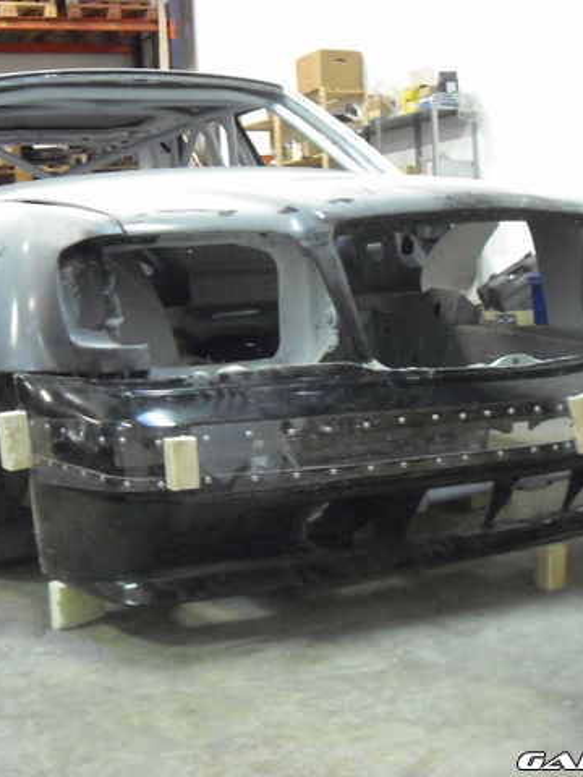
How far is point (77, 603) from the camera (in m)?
1.931
